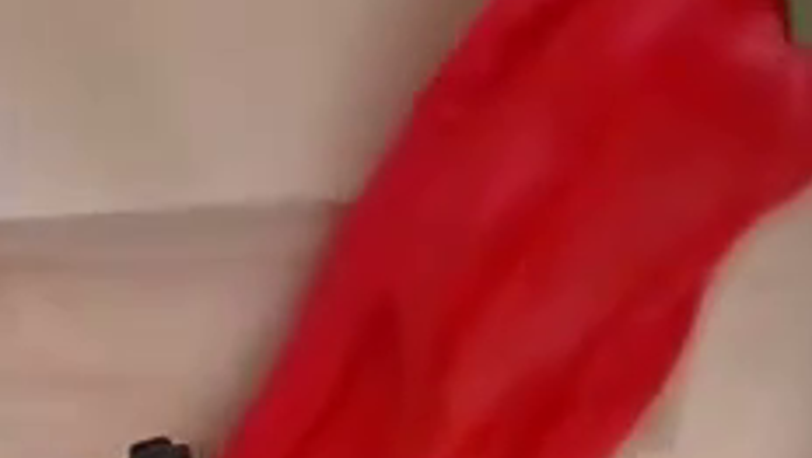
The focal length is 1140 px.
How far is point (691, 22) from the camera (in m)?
0.098
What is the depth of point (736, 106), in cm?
10.1
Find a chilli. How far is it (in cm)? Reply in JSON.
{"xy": [505, 323], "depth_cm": 10.9}
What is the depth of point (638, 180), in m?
0.104
